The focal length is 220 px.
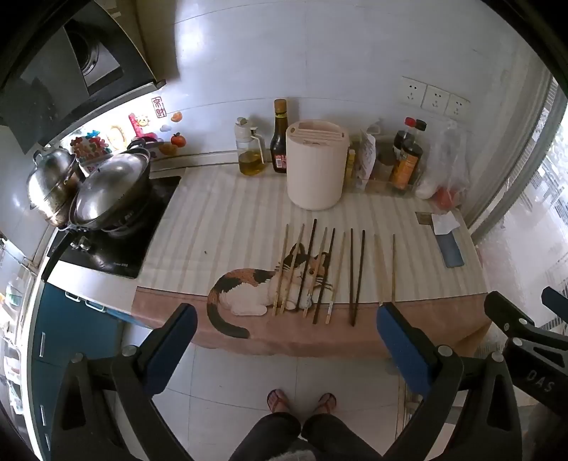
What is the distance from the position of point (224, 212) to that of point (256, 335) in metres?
0.338

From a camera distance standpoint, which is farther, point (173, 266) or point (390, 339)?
point (173, 266)

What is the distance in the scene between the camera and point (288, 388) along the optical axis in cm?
93.8

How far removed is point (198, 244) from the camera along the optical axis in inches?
20.59

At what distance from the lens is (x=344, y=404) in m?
0.870

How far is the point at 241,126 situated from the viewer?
20.72 inches

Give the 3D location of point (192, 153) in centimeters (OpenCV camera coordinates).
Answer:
(-33.6, -30.6, 67.8)

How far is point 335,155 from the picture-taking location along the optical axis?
0.435 m

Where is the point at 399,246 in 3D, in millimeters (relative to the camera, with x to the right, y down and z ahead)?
(284, 18, 499)

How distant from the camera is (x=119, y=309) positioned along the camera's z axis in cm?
42.6

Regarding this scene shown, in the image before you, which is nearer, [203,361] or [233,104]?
[233,104]

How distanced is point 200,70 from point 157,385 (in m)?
0.663

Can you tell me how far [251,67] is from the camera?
0.429 metres

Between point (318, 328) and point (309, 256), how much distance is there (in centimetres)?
16.4

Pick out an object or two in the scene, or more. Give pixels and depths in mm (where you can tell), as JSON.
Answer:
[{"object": "lidded wok", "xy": [110, 193], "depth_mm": 457}, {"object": "steel pot", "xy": [52, 184]}, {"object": "oil bottle", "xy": [250, 153], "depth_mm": 595}, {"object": "plastic bag", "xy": [444, 167], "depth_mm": 462}, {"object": "cream round utensil holder", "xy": [317, 165], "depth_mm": 447}]

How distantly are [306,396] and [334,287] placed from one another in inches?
33.19

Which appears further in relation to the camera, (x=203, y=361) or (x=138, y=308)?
(x=203, y=361)

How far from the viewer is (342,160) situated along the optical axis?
1.509 feet
